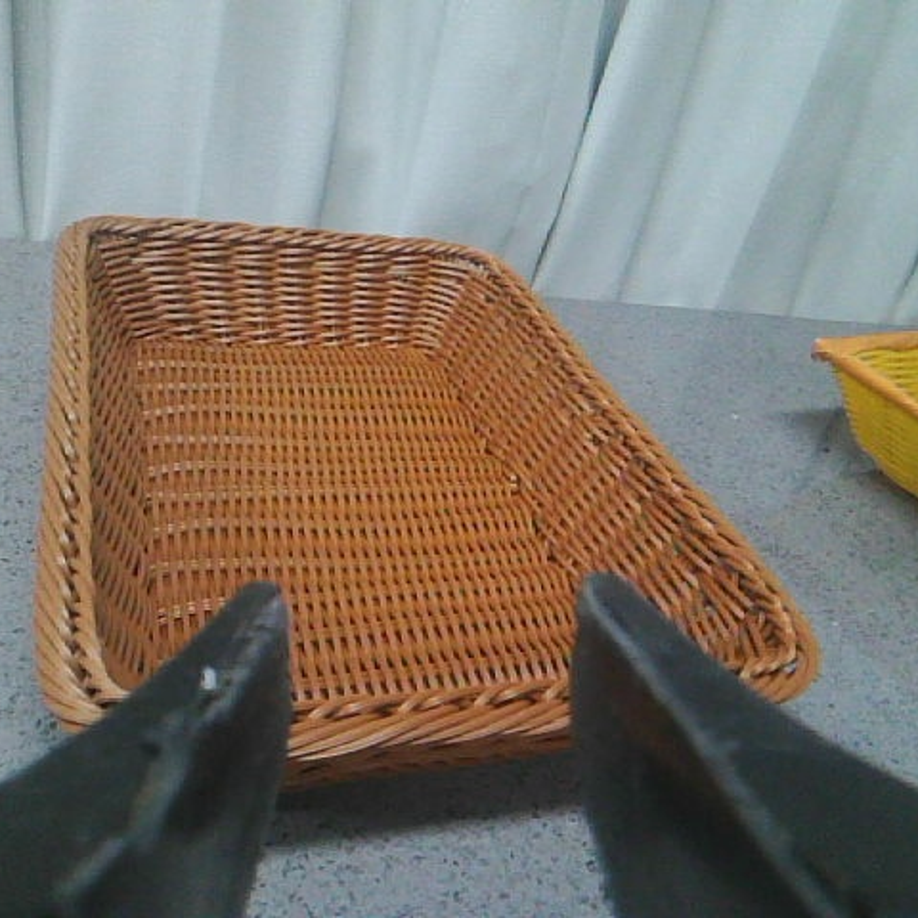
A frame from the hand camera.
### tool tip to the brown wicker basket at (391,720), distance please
Roughly 0.137m.

